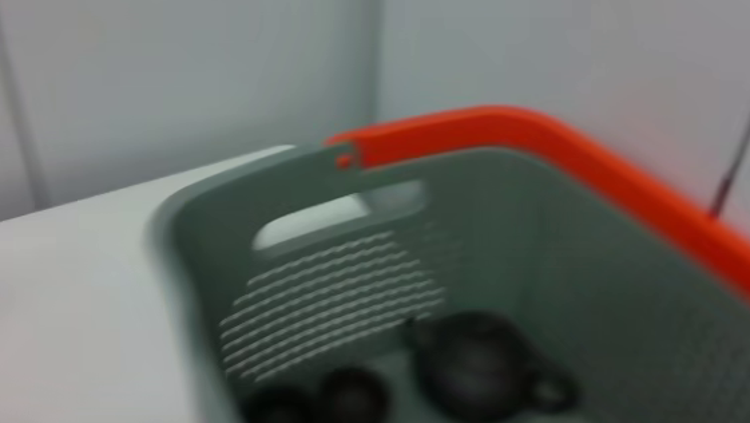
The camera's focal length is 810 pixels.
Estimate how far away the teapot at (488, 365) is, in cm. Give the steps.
Physical size ≈ 9.1 cm
Opposite edges: (416, 375), (548, 358)
Apparent size = sqrt((548 - 416)^2 + (375 - 358)^2) = 133 px
Depth = focal length * physical size / apparent size = 810 * 9.1 / 133 = 55.4 cm
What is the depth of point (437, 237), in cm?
52.5
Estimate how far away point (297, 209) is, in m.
0.461
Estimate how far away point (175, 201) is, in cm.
40.6
